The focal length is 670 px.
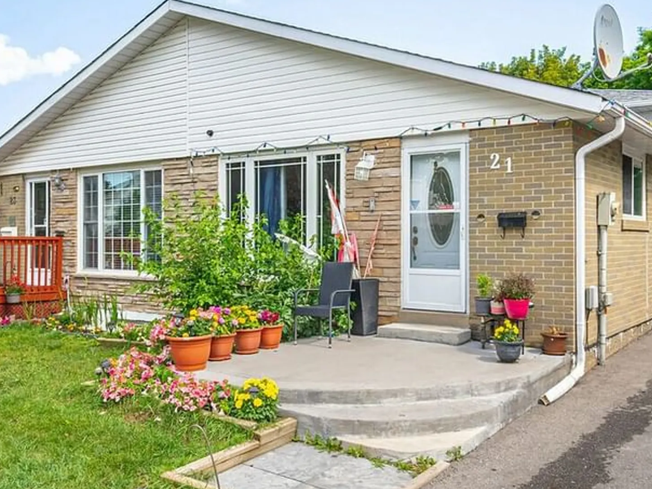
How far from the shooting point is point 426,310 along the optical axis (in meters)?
8.36

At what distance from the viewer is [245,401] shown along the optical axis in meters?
5.42

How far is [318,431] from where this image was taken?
5.27m

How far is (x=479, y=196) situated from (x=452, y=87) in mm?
1394

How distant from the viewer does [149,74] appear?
37.9ft

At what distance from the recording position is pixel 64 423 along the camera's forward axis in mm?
5505

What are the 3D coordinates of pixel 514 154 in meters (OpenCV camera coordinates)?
(2.23, -1.05, 7.61)

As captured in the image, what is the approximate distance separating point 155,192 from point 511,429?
26.3ft

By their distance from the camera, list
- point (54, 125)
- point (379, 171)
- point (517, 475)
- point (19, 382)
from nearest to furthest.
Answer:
point (517, 475) < point (19, 382) < point (379, 171) < point (54, 125)

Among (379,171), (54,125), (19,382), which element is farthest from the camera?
(54,125)

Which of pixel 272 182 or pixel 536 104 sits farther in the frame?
pixel 272 182

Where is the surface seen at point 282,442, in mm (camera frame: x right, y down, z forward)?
(-310, 1537, 5202)

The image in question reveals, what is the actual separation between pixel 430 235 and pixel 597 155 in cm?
227

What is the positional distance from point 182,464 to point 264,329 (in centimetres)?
317

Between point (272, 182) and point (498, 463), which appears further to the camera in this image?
point (272, 182)

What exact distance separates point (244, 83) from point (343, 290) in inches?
152

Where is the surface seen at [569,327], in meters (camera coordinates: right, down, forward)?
(2.75, 0.93, 7.27)

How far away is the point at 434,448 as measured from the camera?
4.94 metres

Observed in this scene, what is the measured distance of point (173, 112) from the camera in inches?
441

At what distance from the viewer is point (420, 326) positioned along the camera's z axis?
8.26 metres

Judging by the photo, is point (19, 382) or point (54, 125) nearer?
point (19, 382)

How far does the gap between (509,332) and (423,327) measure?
169 cm

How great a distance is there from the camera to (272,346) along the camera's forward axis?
7.83 metres
